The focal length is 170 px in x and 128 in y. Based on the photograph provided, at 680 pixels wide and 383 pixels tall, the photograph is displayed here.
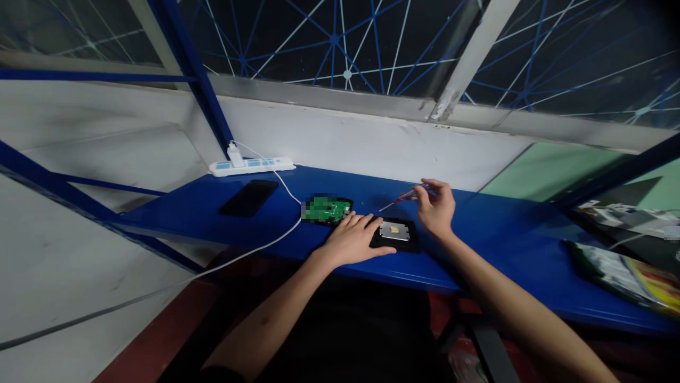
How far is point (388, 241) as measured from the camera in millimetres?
343

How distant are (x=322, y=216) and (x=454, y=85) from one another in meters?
0.548

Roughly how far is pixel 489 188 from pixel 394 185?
0.330 m

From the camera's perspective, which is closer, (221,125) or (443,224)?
(443,224)

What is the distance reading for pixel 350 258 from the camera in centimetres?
28.5

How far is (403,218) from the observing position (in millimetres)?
399

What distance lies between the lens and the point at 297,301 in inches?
10.31

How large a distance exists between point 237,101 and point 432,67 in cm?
58.8

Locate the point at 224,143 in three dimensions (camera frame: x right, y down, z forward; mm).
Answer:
(-388, -211, 574)

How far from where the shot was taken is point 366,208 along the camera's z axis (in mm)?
431

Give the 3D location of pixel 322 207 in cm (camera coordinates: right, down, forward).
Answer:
(-4.3, 5.4, 41.9)

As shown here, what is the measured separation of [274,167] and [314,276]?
440mm

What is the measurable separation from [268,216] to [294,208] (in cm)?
6.3

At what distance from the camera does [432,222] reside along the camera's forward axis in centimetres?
29.6

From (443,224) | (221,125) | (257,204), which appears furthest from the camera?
(221,125)

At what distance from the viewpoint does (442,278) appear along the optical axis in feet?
0.970

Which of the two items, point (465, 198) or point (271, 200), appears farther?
point (465, 198)

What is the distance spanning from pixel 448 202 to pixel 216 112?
2.273ft

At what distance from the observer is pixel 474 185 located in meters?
0.552

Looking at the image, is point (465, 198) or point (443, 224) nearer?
point (443, 224)

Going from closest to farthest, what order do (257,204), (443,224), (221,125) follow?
(443,224) < (257,204) < (221,125)

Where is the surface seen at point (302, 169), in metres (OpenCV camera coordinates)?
(-0.143, -0.112, 0.642)

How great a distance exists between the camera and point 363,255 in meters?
0.294
